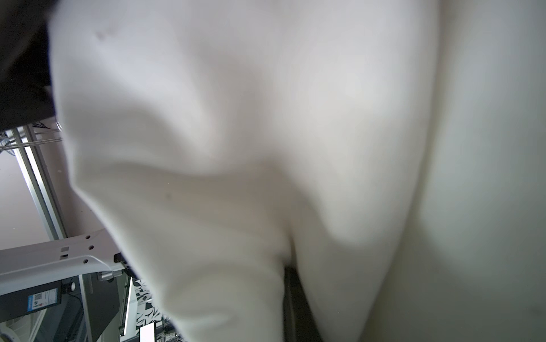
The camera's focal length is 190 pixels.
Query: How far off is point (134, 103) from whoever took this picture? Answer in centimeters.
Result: I'd estimate 5.1 centimeters.
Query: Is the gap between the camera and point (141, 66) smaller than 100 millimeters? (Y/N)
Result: Y
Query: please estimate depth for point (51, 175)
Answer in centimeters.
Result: Maybe 52.2 centimeters.
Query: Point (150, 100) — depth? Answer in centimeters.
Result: 5.0 centimeters, roughly.
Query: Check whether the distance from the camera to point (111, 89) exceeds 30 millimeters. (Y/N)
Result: Y
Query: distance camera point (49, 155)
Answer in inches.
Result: 19.4 inches.
